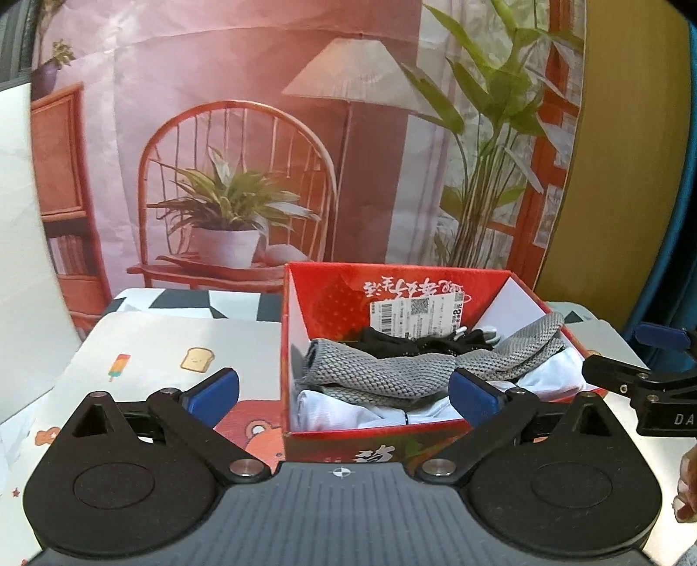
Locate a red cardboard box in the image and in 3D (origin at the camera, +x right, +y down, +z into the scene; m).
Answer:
[370,440], at (0.014, 0.099, 0.188)

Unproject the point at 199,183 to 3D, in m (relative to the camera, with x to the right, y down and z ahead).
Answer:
(-0.283, -0.191, 0.557)

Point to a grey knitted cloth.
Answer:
(414, 370)

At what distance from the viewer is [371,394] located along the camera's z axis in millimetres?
251

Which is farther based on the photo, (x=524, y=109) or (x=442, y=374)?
(x=524, y=109)

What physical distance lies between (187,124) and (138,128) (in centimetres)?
10.9

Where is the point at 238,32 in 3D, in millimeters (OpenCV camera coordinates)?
(-187, -439, 418)

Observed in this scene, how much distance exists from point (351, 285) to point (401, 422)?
186mm

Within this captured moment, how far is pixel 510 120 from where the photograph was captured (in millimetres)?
529

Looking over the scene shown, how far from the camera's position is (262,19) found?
16.19 inches

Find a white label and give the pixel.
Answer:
(418, 316)

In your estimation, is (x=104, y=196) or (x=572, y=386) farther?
(x=104, y=196)

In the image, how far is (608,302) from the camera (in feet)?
2.04

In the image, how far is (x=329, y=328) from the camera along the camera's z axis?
41.4cm

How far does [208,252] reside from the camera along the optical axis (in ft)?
2.07

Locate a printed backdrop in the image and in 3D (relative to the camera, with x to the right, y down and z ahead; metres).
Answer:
(305, 152), at (-0.076, -0.234, 0.551)

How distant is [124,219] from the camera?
569mm

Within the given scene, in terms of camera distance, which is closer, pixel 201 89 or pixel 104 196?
pixel 201 89

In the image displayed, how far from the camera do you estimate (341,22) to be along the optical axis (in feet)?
1.40

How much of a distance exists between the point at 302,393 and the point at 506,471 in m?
0.19

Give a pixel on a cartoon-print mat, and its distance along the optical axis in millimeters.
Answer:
[174,362], 377 millimeters

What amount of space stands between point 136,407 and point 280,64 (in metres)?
0.57
